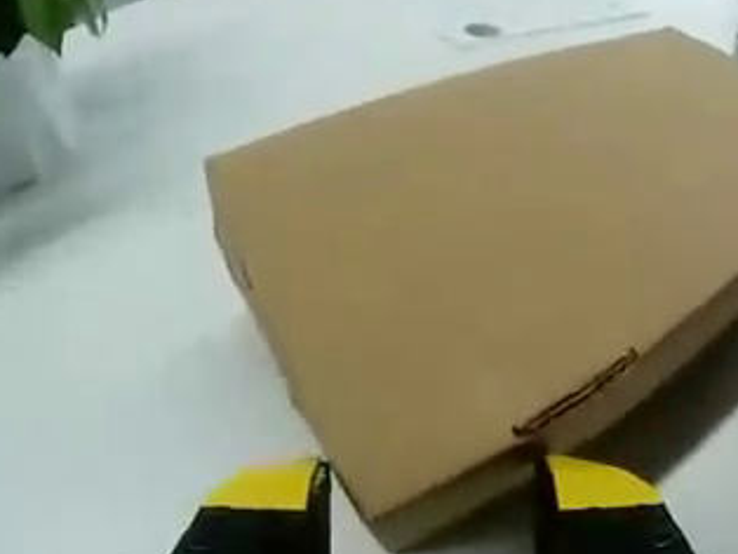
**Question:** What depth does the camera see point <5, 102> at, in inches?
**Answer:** Roughly 12.6 inches.

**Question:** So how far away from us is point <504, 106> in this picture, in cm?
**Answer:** Roughly 19.7 centimetres.

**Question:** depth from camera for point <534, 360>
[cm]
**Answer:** Roughly 12.1 centimetres.

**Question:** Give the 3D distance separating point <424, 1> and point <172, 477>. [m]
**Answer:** Roughly 0.572 metres.

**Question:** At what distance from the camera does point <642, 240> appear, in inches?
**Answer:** Roughly 5.6 inches.

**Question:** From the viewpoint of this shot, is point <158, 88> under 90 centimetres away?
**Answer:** Yes.

